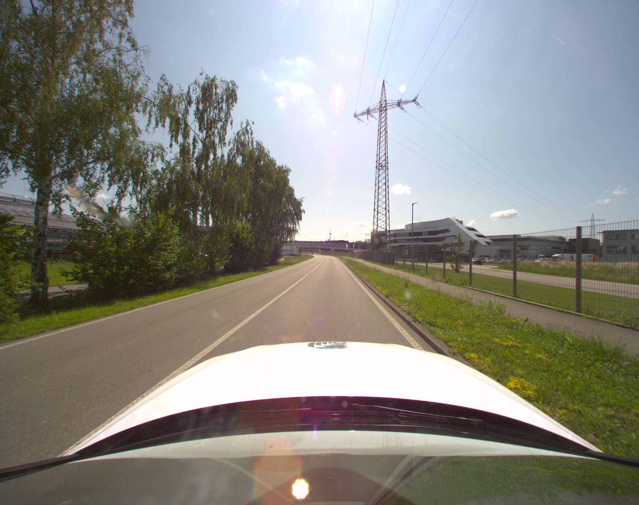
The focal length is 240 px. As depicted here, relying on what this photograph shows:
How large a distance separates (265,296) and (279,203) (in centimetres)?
1993

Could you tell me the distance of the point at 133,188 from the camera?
902cm

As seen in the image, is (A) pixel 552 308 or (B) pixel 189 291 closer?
(A) pixel 552 308

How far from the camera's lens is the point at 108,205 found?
852cm

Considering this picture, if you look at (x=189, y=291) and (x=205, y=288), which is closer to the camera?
(x=189, y=291)

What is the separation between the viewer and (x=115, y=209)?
29.3 feet

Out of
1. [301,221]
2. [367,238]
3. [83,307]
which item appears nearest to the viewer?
[83,307]

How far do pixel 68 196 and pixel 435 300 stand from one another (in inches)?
445

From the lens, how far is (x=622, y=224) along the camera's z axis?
189 inches

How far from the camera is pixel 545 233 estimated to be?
661cm

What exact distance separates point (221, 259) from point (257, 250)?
126 inches

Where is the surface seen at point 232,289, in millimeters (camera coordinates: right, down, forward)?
(-3870, 1617, 10096)

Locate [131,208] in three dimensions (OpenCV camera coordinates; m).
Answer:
(-8.63, -1.88, 10.70)

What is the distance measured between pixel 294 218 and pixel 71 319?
31503 mm

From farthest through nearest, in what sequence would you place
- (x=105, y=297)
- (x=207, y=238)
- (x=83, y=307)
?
(x=207, y=238)
(x=105, y=297)
(x=83, y=307)

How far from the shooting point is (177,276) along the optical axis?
10.7 metres

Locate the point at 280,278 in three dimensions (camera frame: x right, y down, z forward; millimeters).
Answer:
(-2686, 1676, 14810)

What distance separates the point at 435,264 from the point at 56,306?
16.2 m

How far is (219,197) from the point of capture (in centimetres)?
1576

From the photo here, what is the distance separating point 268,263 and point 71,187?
22119 millimetres

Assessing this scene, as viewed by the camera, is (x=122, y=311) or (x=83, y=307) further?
(x=83, y=307)

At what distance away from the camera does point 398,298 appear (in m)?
7.08

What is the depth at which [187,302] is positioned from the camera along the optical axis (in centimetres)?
757
